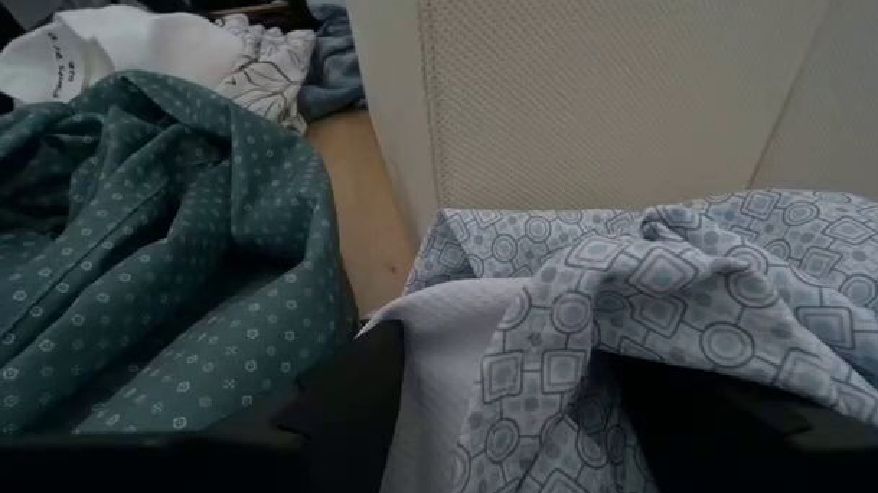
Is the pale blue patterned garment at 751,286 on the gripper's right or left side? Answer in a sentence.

Horizontally, the pale blue patterned garment at 751,286 is offset from the gripper to the right.

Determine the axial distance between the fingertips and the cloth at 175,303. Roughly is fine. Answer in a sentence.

Projected onto the approach axis, the distance from the fingertips to the cloth at 175,303 comes to 7 cm.

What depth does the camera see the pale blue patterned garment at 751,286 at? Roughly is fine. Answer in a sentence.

The pale blue patterned garment at 751,286 has a depth from the camera of 7 cm.

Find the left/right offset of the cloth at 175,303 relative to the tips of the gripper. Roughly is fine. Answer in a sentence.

The left/right gap between the gripper fingers and the cloth at 175,303 measures 13 cm left.

